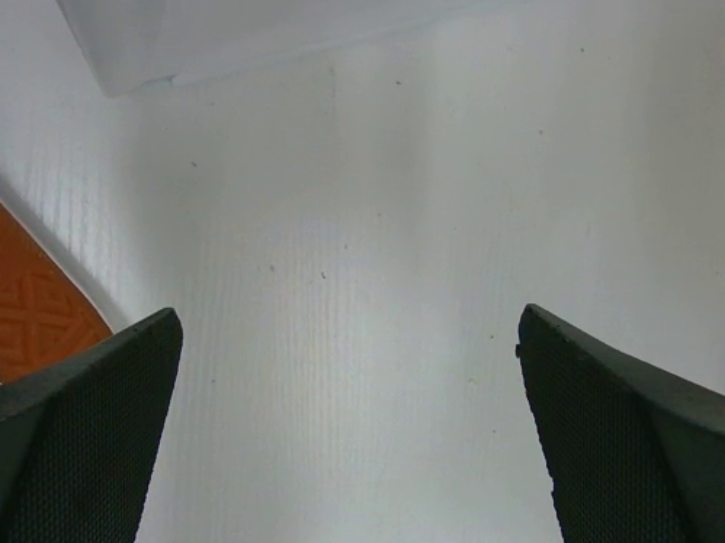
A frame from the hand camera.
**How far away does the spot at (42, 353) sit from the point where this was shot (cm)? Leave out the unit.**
22.1

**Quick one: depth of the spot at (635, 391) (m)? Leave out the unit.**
0.091

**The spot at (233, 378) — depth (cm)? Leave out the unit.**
30.2

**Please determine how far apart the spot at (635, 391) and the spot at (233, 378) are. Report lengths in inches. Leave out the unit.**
9.5

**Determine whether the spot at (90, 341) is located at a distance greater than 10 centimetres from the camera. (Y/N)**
Y

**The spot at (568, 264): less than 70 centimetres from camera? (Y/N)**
Y

